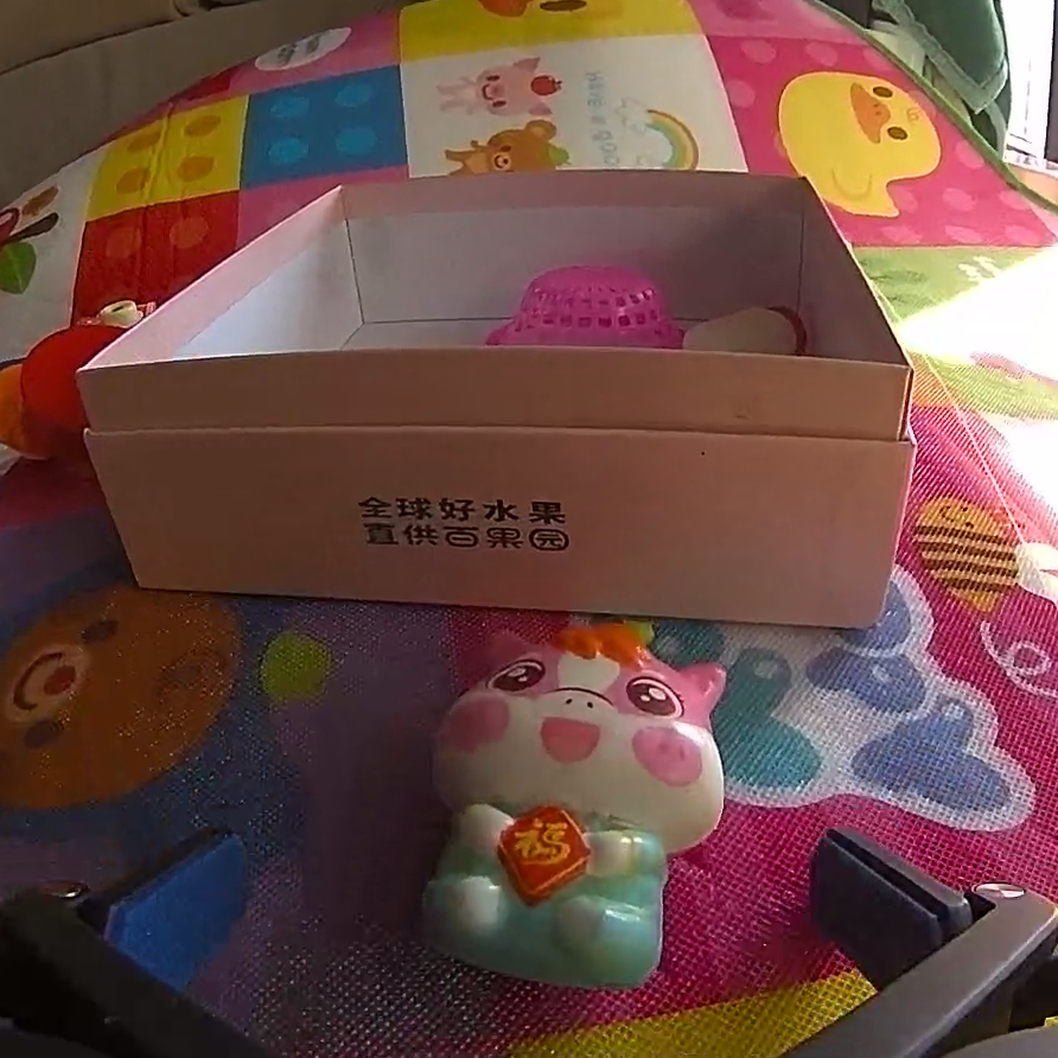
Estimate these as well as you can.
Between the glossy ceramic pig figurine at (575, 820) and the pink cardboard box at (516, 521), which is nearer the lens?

the glossy ceramic pig figurine

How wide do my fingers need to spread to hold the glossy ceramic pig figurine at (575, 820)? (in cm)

5cm

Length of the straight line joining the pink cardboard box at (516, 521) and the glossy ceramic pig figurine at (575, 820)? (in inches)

3in

